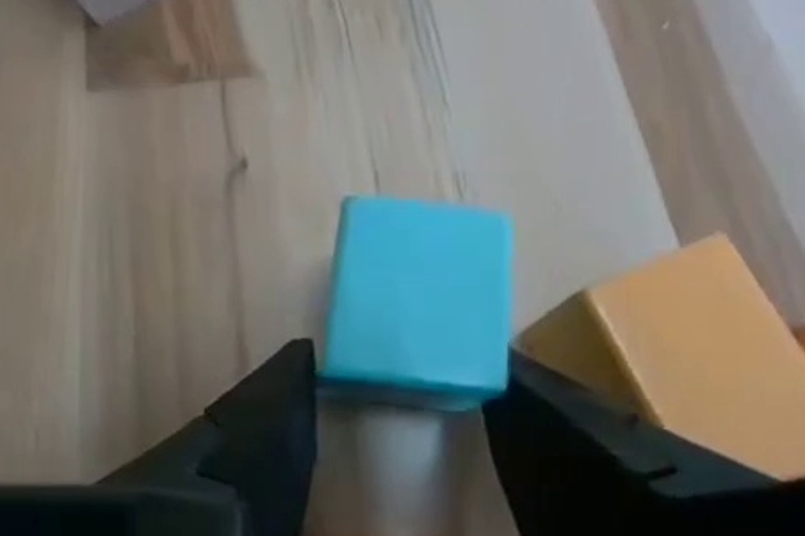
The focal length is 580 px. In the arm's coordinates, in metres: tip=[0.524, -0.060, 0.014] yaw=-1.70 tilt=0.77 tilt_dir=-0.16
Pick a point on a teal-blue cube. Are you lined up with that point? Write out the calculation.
Teal-blue cube: at (422, 251)
Where the gripper would land if it went straight down: (403, 365)
Offset right in the picture ≈ 0.001 m
Offset up in the picture ≈ 0.014 m
Picture right, in the arm's axes = (cos(yaw), sin(yaw)) = (cos(-1.70), sin(-1.70)) = (-0.129, -0.992)
Picture up, in the arm's axes = (-sin(yaw), cos(yaw)) = (0.992, -0.129)
Move = offset right × picture right + offset up × picture up = 0.001 × (-0.129, -0.992) + 0.014 × (0.992, -0.129) = (0.014, -0.003) m
Goal = tip + move = (0.524, -0.060) + (0.014, -0.003) = (0.538, -0.063) m
Distance to move = √(0.014² + (-0.003)²) = 0.014 m
Lined up (within 0.02 m)? 0.014 < 0.02, so yes
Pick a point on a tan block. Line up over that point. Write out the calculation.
Tan block: at (668, 337)
Where the gripper would land if it went straight down: (403, 365)
Offset right in the picture ≈ 0.040 m
Offset up in the picture ≈ 0.000 m
Picture right, in the arm's axes = (cos(yaw), sin(yaw)) = (cos(-1.70), sin(-1.70)) = (-0.129, -0.992)
Picture up, in the arm's axes = (-sin(yaw), cos(yaw)) = (0.992, -0.129)
Move = offset right × picture right + offset up × picture up = 0.040 × (-0.129, -0.992) + 0.000 × (0.992, -0.129) = (-0.005, -0.040) m
Goal = tip + move = (0.524, -0.060) + (-0.005, -0.040) = (0.519, -0.100) m
Distance to move = √((-0.005)² + (-0.040)²) = 0.040 m
Lined up already (within 0.02 m)? 0.040 ≥ 0.02, so no
